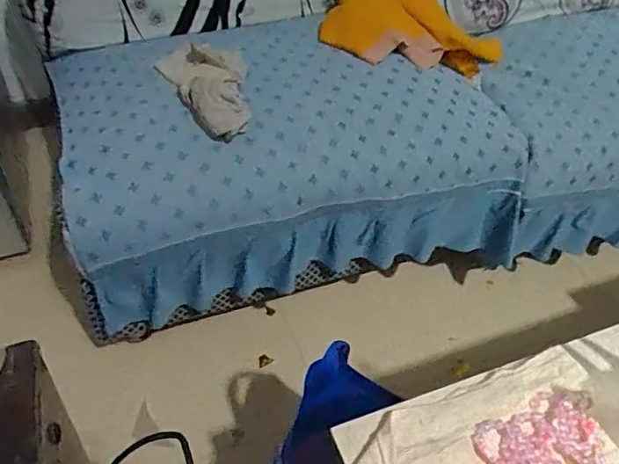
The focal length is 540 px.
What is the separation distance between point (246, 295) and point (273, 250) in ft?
0.474

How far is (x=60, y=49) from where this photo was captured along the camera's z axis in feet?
3.995

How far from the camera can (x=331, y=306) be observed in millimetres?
1326

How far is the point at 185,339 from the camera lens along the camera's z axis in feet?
4.163

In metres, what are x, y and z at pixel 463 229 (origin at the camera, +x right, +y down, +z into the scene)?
(0.338, -0.005, 1.191)

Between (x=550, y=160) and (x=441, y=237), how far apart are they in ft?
0.908

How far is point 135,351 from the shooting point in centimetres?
125.3

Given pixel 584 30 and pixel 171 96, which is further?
pixel 584 30

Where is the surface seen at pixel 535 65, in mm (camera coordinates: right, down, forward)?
(539, -398, 1298)

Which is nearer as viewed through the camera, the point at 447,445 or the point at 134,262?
the point at 447,445

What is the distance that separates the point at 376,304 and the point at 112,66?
0.816m

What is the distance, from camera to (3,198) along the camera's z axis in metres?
1.445

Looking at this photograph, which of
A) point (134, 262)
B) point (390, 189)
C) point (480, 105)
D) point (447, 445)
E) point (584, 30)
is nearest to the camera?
point (447, 445)

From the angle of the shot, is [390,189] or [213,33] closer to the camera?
[390,189]

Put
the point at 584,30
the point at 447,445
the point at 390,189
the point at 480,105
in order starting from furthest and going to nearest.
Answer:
the point at 584,30 > the point at 480,105 > the point at 390,189 > the point at 447,445

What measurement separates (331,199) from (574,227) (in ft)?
2.035

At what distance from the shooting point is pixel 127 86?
1.093 meters

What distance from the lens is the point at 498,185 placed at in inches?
44.68

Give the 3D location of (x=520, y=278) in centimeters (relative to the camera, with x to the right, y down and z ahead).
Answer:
(55.0, 12.0, 141.2)

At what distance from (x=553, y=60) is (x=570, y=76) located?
0.066 meters

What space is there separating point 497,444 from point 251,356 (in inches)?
30.08

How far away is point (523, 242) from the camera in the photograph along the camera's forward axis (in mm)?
1263

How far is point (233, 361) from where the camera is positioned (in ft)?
4.036
